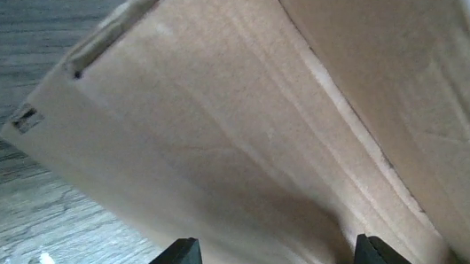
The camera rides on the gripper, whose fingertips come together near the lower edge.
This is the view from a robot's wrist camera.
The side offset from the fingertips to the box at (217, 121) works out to 1.3 centimetres to the left.
